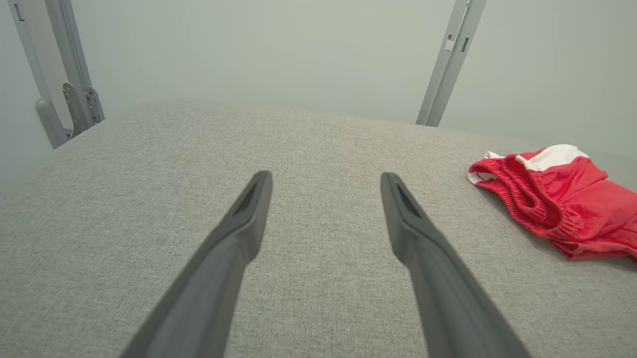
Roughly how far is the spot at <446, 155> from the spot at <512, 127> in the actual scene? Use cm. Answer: 59.5
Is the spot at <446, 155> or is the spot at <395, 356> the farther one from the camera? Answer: spot at <446, 155>
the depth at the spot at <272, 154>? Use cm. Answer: 32.8
